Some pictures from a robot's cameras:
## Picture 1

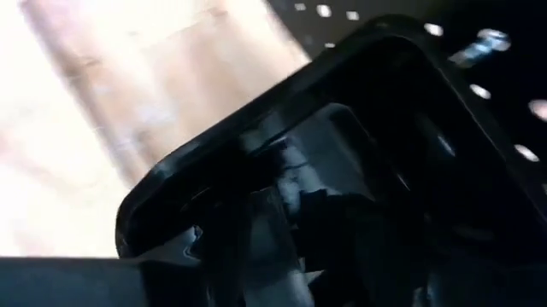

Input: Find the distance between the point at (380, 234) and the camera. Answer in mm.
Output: 79 mm
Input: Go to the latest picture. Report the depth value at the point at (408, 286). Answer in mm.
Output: 66 mm
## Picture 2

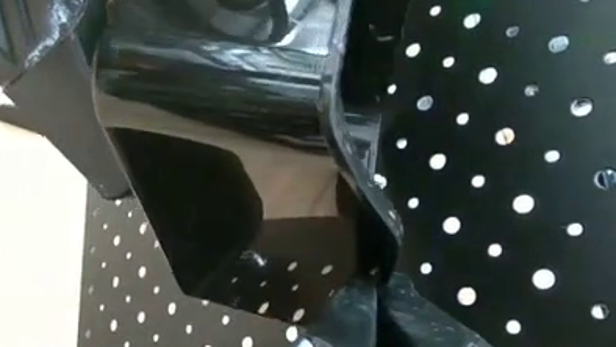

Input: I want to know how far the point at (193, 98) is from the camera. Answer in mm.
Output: 92 mm
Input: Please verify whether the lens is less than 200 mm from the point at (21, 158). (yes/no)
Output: no
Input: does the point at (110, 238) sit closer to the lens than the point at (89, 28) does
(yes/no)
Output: no
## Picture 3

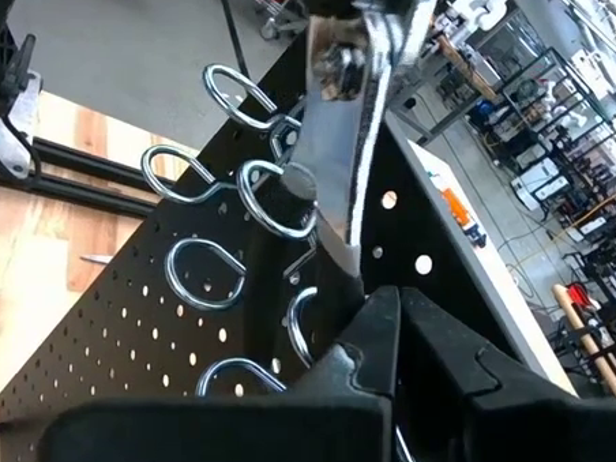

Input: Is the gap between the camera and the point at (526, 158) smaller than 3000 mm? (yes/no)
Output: no
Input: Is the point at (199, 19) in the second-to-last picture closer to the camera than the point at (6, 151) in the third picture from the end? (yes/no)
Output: yes
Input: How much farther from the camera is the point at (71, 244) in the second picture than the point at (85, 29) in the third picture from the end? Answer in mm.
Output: 186 mm
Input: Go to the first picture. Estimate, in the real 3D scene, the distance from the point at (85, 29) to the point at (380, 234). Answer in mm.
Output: 181 mm
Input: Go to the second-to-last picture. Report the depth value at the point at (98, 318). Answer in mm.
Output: 307 mm
